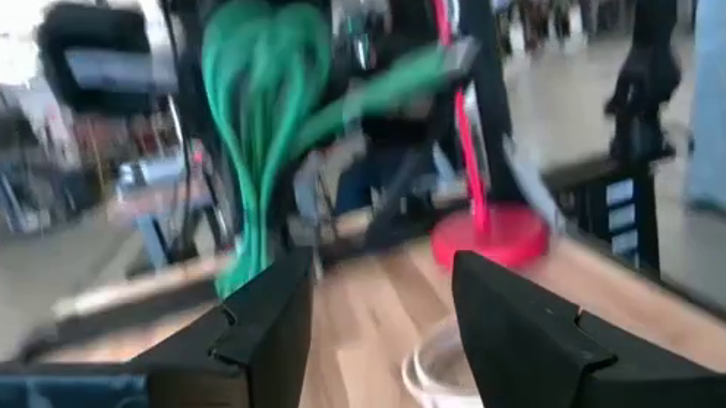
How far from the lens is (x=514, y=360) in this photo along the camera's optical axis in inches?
3.09

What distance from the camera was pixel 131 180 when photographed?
172.7 cm

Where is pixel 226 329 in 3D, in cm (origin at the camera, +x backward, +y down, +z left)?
(-6.7, 1.8, 1.9)

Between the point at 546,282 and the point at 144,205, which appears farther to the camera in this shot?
the point at 144,205

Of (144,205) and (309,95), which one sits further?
(144,205)

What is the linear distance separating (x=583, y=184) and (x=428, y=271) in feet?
0.978

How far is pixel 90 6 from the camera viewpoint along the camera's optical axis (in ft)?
0.641

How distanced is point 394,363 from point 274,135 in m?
0.337

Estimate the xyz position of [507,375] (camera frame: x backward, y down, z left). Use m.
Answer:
(-0.082, 0.029, -0.024)

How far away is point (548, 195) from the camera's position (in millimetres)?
664

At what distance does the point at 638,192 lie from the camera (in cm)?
75.9

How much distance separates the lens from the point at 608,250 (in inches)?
22.81

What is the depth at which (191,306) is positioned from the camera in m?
0.664

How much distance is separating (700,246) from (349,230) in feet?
5.918

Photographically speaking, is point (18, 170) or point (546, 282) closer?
point (546, 282)

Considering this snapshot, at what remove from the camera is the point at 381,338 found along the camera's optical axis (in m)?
0.505

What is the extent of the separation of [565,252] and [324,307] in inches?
12.12

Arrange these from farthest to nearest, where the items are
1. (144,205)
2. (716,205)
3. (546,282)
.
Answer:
(716,205), (144,205), (546,282)

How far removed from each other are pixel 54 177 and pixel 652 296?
4.877 meters

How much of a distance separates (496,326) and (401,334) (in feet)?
1.434

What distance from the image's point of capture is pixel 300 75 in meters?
0.194

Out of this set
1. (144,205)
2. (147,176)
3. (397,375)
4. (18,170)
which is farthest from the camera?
(18,170)

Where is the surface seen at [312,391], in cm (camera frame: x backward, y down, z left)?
(-45.2, 17.8, 4.8)
